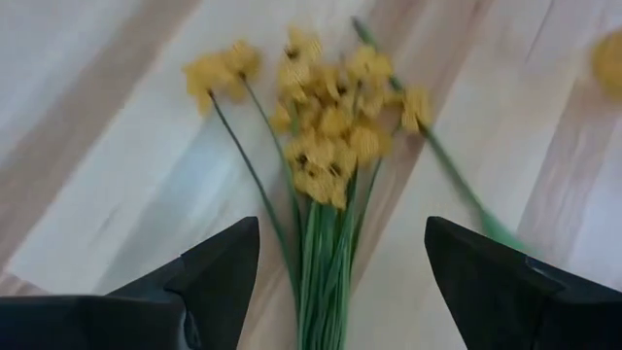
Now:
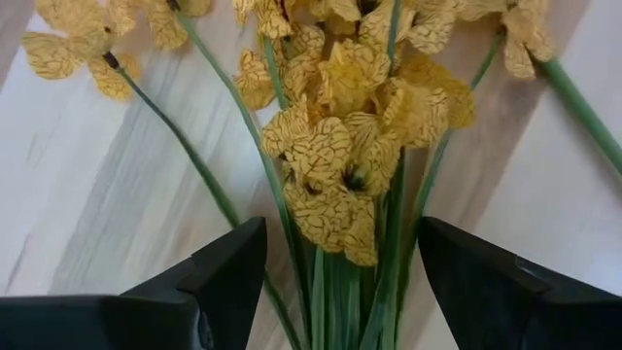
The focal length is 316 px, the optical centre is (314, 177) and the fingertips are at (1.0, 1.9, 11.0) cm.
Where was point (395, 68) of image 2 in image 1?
[354, 123]
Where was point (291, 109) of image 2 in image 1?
[303, 134]
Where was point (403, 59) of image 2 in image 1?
[358, 120]
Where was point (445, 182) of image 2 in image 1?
[377, 190]
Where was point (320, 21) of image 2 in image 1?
[319, 96]
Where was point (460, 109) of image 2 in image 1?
[384, 145]
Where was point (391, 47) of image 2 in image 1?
[353, 111]
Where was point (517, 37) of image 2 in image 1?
[411, 111]
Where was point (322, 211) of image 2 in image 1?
[322, 183]
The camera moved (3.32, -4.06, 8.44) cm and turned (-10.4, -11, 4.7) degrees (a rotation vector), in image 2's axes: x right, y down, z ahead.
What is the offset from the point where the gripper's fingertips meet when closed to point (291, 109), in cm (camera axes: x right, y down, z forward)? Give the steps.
Match in image 1: (303, 134)
Lens distortion: small
Without the rotation = (303, 134) rotated by (10.4, 11, -4.7) degrees = (359, 71)
Parallax in x = 359 - 291 = 68 px
Pixels from centre = 359 - 314 = 45 px
Depth = (focal length × move right - pixels from centre × move ahead) / parallax = (316 × 3.32 - 45 × 8.44) / 68 = (1049.12 - 379.8) / 68 = 669.32 / 68 = 9.8 cm
Right of the camera = (x - centre x) × depth / focal length = (291 - 314) × 9.8 / 316 = -0.7 cm
Down from the camera = (y - centre y) × depth / focal length = (109 - 177) × 9.8 / 316 = -2.1 cm
Offset = (right, down, depth) - fingertips = (-0.7, -2.1, 9.8) - (1.0, 1.9, 11.0) = (-1.7, -4.0, -1.2) cm
Would the fingertips close on that exact spot? no
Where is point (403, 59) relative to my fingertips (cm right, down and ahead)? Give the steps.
Match in image 1: (358, 120)
Lens distortion: small
Without the rotation = (358, 120) rotated by (10.4, 11, -4.7) degrees = (419, 47)
Parallax in x = 419 - 403 = 16 px
Pixels from centre = 419 - 314 = 105 px
Depth = (focal length × move right - pixels from centre × move ahead) / parallax = (316 × 3.32 - 105 × 8.44) / 16 = (1049.12 - 886.2) / 16 = 162.92 / 16 = 10.2 cm
Right of the camera = (x - centre x) × depth / focal length = (403 - 314) × 10.2 / 316 = 2.9 cm
Down from the camera = (y - centre y) × depth / focal length = (59 - 177) × 10.2 / 316 = -3.8 cm
Offset = (right, down, depth) - fingertips = (2.9, -3.8, 10.2) - (1.0, 1.9, 11.0) = (1.9, -5.7, -0.8) cm
Would the fingertips close on that exact spot? no
